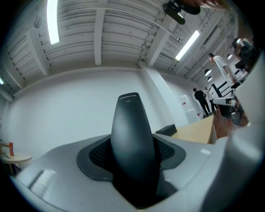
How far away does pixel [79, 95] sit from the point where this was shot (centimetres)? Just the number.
103.4

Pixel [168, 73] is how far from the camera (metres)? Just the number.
2.504

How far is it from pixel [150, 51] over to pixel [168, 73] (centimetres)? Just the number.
150.2

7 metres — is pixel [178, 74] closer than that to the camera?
yes

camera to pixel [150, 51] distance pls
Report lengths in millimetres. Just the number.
1562

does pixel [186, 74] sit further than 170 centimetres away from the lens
yes

